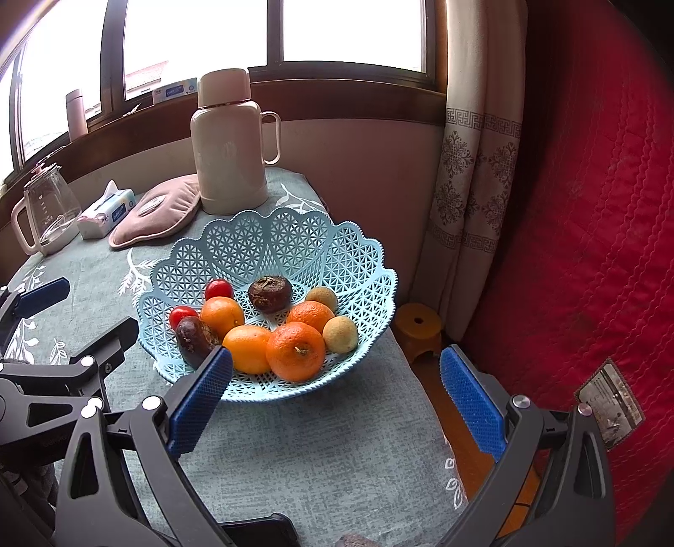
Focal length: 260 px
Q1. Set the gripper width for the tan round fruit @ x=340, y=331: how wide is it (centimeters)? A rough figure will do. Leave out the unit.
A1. 2

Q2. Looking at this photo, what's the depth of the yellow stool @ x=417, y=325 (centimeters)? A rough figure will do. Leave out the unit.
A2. 96

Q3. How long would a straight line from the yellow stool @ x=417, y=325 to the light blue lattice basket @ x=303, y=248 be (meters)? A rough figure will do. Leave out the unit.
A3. 0.80

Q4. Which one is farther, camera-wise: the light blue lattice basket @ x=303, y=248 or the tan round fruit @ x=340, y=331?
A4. light blue lattice basket

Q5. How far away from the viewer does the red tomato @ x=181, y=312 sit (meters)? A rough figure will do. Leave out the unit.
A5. 0.18

